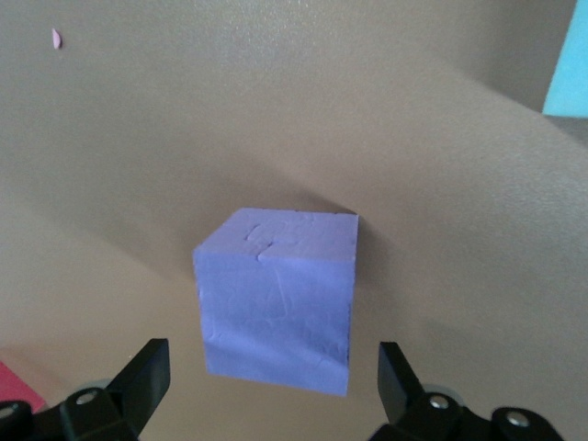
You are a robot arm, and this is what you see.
1. Quick one: left or right to line the gripper up with the light blue block at (566, 100)?
right
2. which way does the light blue block at (566, 100) need to move to get to the purple block at (277, 268)? left or right?
left
3. Looking from the purple block at (277, 268) in the image, is the light blue block at (566, 100) up or down?
up
